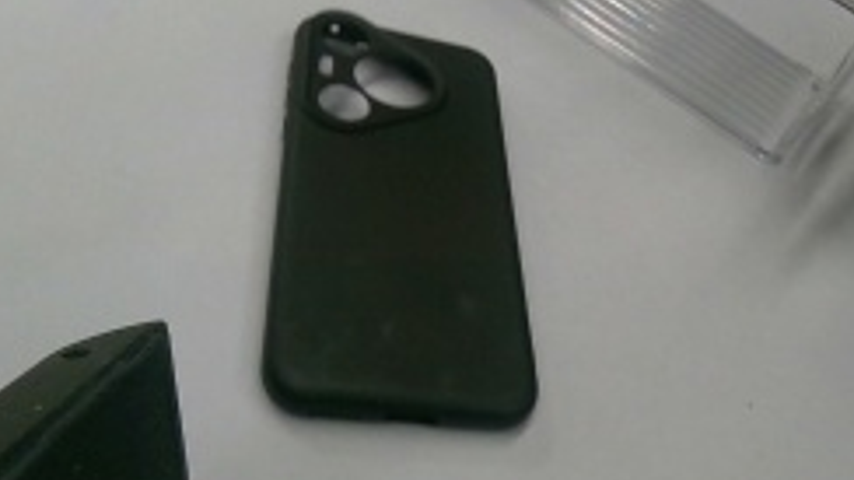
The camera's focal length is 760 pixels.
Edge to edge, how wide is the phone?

7.7 centimetres

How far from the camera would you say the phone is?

23.4 centimetres

